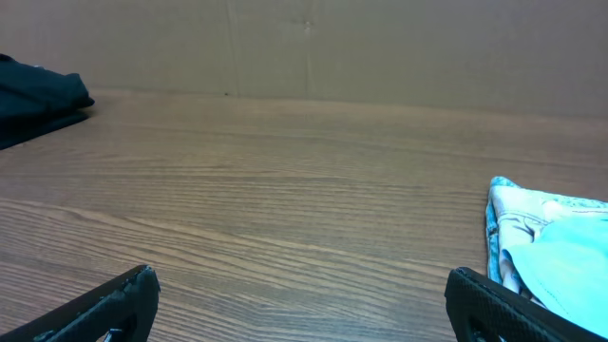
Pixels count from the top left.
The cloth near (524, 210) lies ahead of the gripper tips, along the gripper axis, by 0.186 meters.
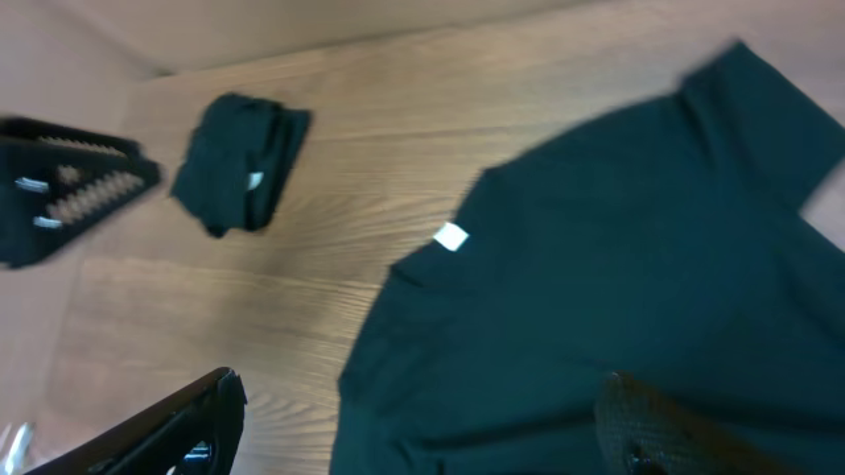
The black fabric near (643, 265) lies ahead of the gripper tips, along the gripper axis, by 0.312 meters.
